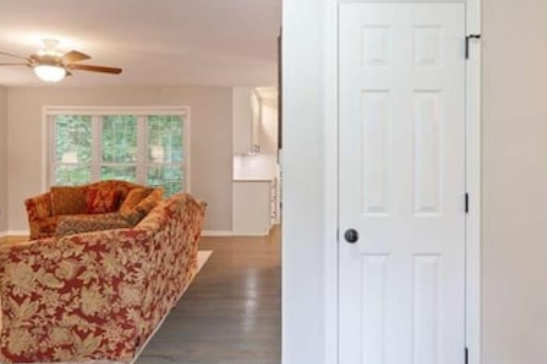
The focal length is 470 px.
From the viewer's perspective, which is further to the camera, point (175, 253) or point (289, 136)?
point (175, 253)

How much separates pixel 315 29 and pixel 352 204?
875 mm

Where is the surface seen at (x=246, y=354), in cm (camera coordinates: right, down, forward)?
(-18, 114, 321)

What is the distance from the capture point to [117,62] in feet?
19.2

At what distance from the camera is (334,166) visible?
2310mm

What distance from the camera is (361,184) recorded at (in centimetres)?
232

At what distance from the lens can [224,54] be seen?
528 centimetres

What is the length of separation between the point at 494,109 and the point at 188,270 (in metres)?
3.55

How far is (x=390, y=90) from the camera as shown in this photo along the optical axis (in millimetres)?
2278

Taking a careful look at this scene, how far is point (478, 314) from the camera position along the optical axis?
2318 mm

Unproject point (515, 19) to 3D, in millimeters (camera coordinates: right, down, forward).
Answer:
(1195, -800, 2251)

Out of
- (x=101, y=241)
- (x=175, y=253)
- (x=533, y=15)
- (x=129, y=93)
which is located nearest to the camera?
(x=533, y=15)

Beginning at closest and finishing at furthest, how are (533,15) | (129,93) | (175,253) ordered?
(533,15) < (175,253) < (129,93)

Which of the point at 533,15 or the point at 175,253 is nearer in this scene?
the point at 533,15

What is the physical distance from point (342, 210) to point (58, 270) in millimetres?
1881

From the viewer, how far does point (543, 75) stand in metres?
2.26

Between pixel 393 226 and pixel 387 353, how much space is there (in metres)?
0.63

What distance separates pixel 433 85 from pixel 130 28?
3025mm

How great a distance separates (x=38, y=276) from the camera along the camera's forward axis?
3.05 m

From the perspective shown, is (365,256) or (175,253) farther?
(175,253)

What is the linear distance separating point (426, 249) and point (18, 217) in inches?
297

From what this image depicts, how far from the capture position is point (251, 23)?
160 inches

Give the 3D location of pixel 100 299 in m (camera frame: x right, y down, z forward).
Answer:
(-1.10, 0.75, 3.13)
